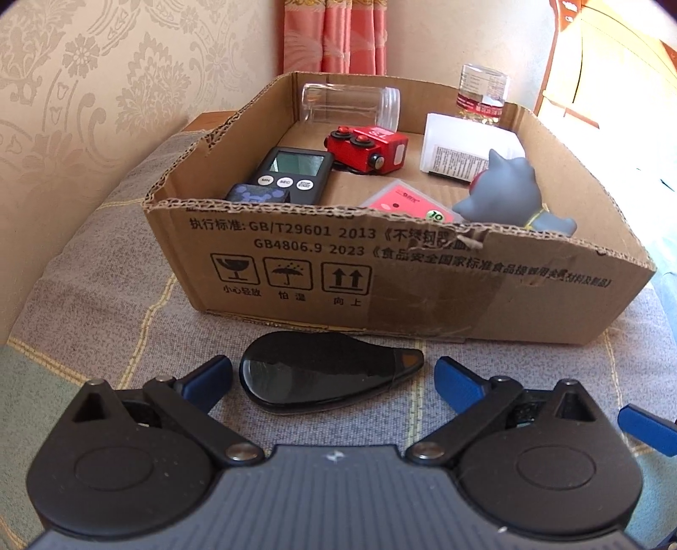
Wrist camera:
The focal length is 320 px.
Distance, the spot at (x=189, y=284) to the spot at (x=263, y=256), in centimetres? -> Straight-line distance, the spot at (x=189, y=284) to the spot at (x=263, y=256): 5.0 cm.
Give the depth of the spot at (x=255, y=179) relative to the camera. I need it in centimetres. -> From the viewpoint of this photo, the spot at (x=255, y=179) is 20.5 cm away.
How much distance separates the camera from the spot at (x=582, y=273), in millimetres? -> The camera sees the spot at (x=582, y=273) at a depth of 107 mm.
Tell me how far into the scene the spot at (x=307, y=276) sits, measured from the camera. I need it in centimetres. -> Measured from the camera, the spot at (x=307, y=276) is 13.1 cm away.
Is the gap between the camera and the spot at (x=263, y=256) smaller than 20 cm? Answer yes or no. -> yes
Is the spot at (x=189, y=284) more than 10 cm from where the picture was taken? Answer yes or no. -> yes
